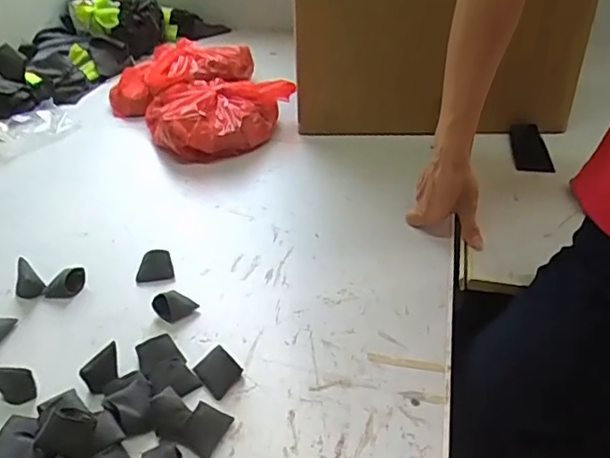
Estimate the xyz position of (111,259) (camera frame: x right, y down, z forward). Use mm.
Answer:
(-242, 38, 702)

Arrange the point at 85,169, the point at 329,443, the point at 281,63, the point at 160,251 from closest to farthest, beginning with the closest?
the point at 329,443, the point at 160,251, the point at 85,169, the point at 281,63

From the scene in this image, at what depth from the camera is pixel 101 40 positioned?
3.874 ft

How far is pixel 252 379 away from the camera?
1.795 feet

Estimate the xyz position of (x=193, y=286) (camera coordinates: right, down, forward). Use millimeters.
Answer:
(-131, 67, 658)

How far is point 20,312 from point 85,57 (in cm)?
68.7

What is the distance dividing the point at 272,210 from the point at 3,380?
0.382 metres

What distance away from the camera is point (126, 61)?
1222mm

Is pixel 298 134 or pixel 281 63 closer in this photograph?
pixel 298 134

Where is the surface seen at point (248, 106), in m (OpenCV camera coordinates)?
(-0.093, -0.199, 0.910)

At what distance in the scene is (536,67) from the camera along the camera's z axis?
0.840 m

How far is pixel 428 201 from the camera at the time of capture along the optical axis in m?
0.686

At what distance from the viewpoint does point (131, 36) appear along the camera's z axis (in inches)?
46.46

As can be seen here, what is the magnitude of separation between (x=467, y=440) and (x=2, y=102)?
0.940 m

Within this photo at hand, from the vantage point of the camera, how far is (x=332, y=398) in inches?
20.71

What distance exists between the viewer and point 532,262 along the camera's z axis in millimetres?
666

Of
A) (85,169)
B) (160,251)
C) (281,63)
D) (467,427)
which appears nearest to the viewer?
(467,427)

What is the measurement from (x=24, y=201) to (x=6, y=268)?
0.483ft

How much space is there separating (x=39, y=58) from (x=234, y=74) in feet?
1.289

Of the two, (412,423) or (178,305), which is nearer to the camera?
(412,423)

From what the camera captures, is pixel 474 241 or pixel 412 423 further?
pixel 474 241

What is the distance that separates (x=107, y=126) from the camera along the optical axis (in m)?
1.003

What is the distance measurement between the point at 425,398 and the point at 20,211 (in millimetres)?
604
